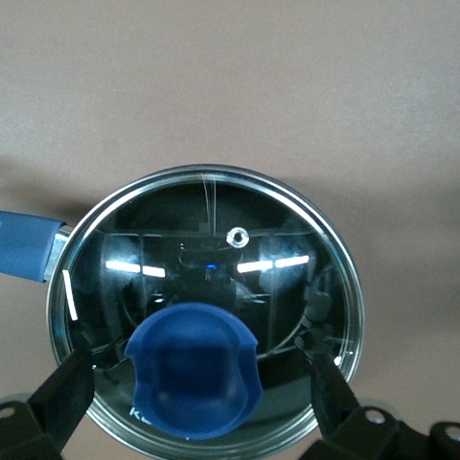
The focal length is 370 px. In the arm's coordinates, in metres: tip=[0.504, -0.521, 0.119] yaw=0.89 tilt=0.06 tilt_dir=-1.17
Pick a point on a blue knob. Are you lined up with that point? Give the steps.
Blue knob: pixel (192, 350)
Going straight down, the gripper lands at: (202, 374)
Offset right in the image ≈ -0.004 m
Offset up in the image ≈ 0.012 m
Image right, in the arm's axes = (cos(yaw), sin(yaw)) = (cos(0.89), sin(0.89)) = (0.629, 0.777)
Image up, in the arm's axes = (-sin(yaw), cos(yaw)) = (-0.777, 0.629)
Move = offset right · image right + offset up · image up = -0.004 · (0.629, 0.777) + 0.012 · (-0.777, 0.629) = (-0.012, 0.004) m
Goal = tip + move = (0.504, -0.521) + (-0.012, 0.004) = (0.492, -0.517) m
Length of the move = √((-0.012)² + 0.004²) = 0.013 m
Lined up (within 0.02 m)? 0.013 < 0.02, so yes
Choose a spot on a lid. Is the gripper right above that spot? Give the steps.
Lid: pixel (221, 237)
Going straight down, the gripper lands at: (202, 374)
Offset right in the image ≈ 0.009 m
Offset up in the image ≈ 0.055 m
Image right, in the arm's axes = (cos(yaw), sin(yaw)) = (cos(0.89), sin(0.89)) = (0.629, 0.777)
Image up, in the arm's axes = (-sin(yaw), cos(yaw)) = (-0.777, 0.629)
Move = offset right · image right + offset up · image up = 0.009 · (0.629, 0.777) + 0.055 · (-0.777, 0.629) = (-0.037, 0.042) m
Goal = tip + move = (0.504, -0.521) + (-0.037, 0.042) = (0.467, -0.479) m
Length of the move = √((-0.037)² + 0.042²) = 0.056 m
Lined up (within 0.02 m)? 0.056 ≥ 0.02, so no
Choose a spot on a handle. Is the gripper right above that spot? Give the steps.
Handle: pixel (11, 243)
Going straight down, the gripper lands at: (202, 374)
Offset right in the image ≈ -0.107 m
Offset up in the image ≈ 0.054 m
Image right, in the arm's axes = (cos(yaw), sin(yaw)) = (cos(0.89), sin(0.89)) = (0.629, 0.777)
Image up, in the arm's axes = (-sin(yaw), cos(yaw)) = (-0.777, 0.629)
Move = offset right · image right + offset up · image up = -0.107 · (0.629, 0.777) + 0.054 · (-0.777, 0.629) = (-0.109, -0.049) m
Goal = tip + move = (0.504, -0.521) + (-0.109, -0.049) = (0.395, -0.570) m
Length of the move = √((-0.109)² + (-0.049)²) = 0.120 m
Lined up (within 0.02 m)? 0.120 ≥ 0.02, so no
